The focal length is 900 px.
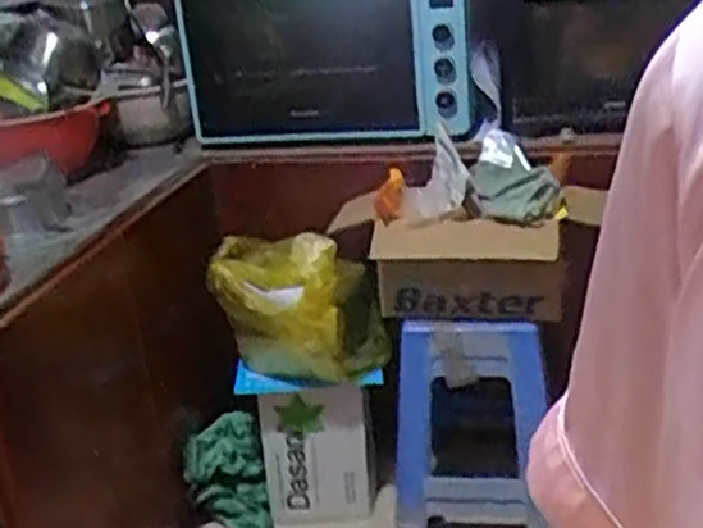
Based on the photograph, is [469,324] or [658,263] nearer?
[658,263]

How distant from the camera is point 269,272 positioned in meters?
1.95

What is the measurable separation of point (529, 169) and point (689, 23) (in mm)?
1464

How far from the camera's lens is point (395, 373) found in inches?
73.66

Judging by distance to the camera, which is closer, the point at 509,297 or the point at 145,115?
the point at 509,297

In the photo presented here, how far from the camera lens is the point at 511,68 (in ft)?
5.92

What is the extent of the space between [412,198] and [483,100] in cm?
27.7

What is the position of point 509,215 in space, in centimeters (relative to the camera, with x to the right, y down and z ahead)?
(28.7, -8.7, 164.7)

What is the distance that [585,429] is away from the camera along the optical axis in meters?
0.34

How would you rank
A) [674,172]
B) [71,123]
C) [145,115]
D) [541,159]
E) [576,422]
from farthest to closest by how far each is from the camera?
[145,115], [71,123], [541,159], [576,422], [674,172]

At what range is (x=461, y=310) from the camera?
1.76 metres

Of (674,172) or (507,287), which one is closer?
(674,172)

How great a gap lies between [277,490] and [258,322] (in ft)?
1.29

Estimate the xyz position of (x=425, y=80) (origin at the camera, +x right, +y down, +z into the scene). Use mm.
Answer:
(150, -370, 1824)

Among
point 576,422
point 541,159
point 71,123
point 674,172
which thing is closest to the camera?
point 674,172

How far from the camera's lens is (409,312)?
5.801ft

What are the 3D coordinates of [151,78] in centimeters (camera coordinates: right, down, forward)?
(-46.1, -42.7, 209.0)

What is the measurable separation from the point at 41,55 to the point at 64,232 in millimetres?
399

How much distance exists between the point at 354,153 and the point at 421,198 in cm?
23.6

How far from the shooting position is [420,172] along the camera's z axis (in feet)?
5.67

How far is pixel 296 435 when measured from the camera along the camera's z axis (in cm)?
185.0

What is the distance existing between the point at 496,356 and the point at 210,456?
0.66 m

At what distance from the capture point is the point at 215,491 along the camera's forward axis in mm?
1991
